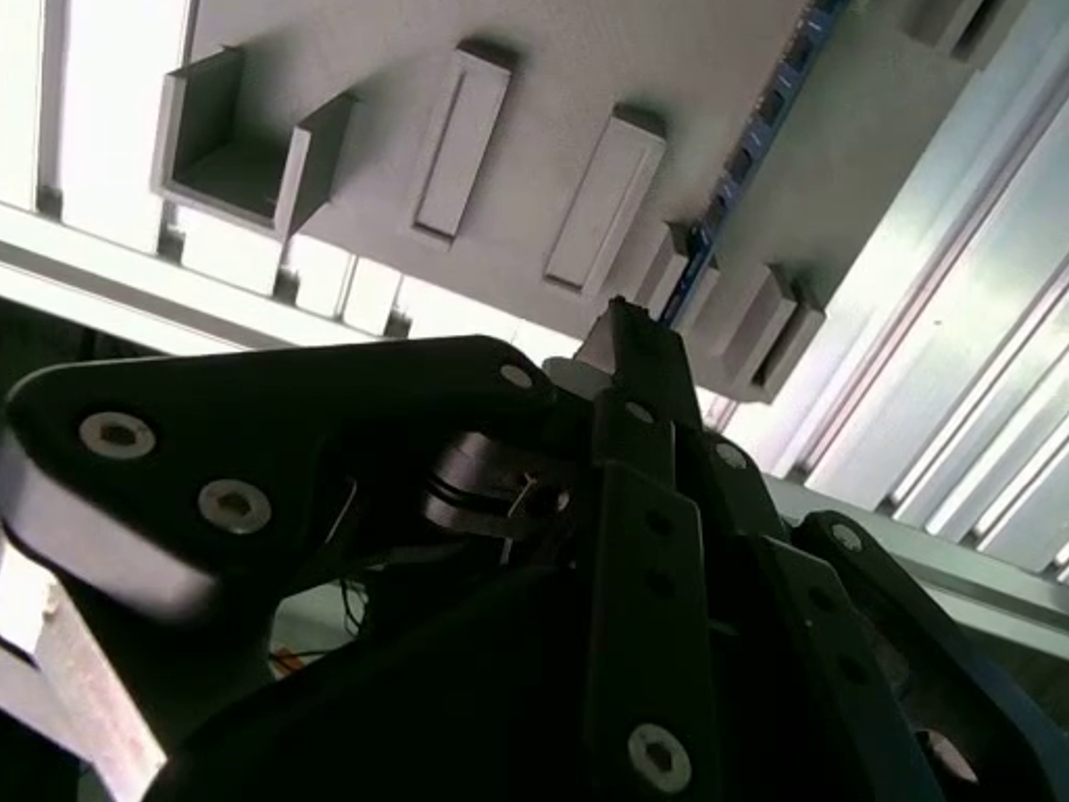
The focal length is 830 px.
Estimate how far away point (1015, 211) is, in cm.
25.5
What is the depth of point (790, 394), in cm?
29.4
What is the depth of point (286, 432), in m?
0.086
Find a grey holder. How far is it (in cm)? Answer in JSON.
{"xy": [215, 169], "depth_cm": 23.2}
